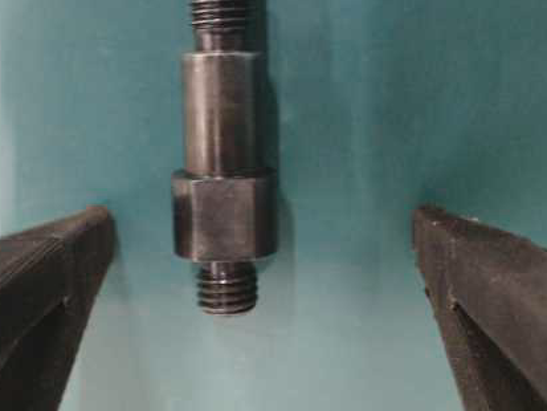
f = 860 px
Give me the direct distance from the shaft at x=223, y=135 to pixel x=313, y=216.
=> Roughly 2.6 cm in a straight line.
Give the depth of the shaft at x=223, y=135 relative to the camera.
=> Roughly 13.0 cm from the viewpoint.
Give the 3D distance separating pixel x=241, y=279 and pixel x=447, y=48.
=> The distance is about 5.1 cm.
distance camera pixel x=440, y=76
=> Looks like 14.3 cm.
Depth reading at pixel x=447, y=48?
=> 14.2 cm from the camera.
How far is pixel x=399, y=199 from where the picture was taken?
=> That's 14.7 cm.
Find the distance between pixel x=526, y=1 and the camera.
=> 14.1 cm, roughly.
